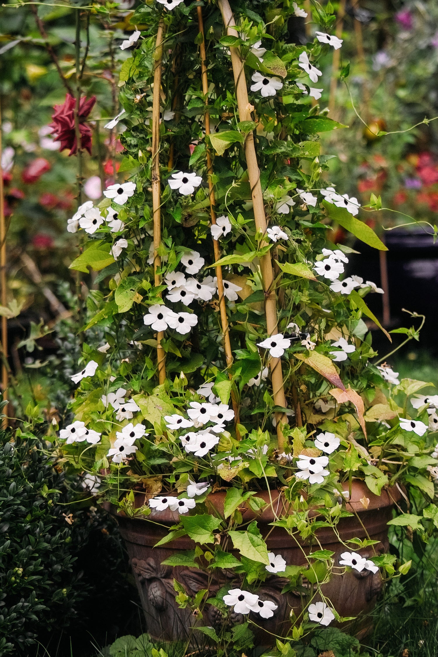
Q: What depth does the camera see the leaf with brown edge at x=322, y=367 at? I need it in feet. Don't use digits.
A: four feet
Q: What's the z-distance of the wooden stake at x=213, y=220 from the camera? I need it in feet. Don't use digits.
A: four feet
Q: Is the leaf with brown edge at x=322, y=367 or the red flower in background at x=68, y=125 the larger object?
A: the red flower in background
